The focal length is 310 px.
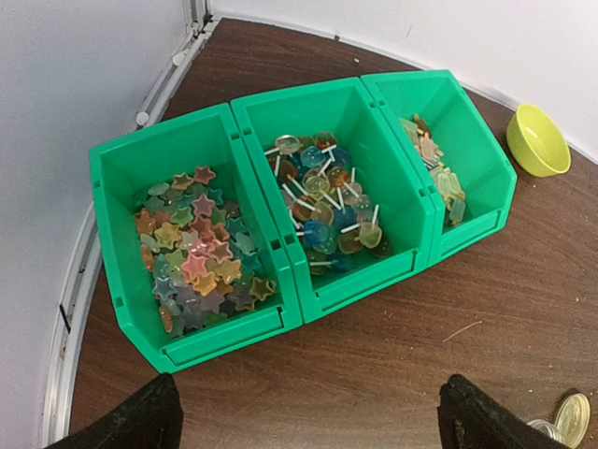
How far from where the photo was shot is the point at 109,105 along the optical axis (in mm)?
291

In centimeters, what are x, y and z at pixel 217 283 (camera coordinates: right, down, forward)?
(-7.6, 4.2, 25.6)

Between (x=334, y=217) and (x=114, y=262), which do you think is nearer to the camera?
(x=114, y=262)

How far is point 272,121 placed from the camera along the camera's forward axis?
0.268 m

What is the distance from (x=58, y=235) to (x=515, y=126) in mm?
560

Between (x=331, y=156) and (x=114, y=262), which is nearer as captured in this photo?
(x=114, y=262)

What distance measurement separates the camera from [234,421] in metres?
0.234

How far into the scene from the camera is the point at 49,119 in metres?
0.203

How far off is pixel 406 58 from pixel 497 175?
24.8 cm

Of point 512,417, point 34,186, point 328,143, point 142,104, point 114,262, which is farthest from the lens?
point 142,104

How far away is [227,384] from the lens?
0.243m

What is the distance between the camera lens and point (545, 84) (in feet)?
1.185

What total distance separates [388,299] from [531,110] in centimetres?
35.5

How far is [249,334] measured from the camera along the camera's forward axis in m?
0.225

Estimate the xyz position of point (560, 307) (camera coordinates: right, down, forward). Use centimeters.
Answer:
(34.0, 9.9, 32.1)

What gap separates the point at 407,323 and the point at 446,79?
0.259m

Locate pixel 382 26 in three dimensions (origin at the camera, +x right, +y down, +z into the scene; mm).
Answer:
(108, -296, 376)

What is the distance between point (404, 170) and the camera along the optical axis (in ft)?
0.789

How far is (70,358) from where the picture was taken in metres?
0.227

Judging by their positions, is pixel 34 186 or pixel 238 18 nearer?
pixel 34 186

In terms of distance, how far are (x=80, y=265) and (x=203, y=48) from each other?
307mm

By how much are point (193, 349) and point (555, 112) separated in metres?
0.623

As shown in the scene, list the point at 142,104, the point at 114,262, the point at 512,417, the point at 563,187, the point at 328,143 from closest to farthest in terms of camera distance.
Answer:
the point at 512,417
the point at 114,262
the point at 328,143
the point at 142,104
the point at 563,187
